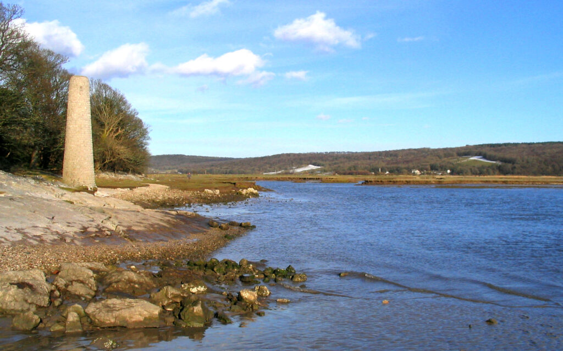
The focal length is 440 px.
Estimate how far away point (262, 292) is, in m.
10.24
